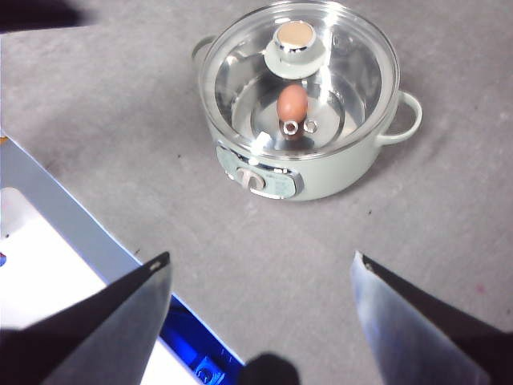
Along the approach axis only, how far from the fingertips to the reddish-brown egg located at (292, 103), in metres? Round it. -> Close to 0.34 metres.
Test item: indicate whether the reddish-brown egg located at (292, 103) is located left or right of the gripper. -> Should be right.
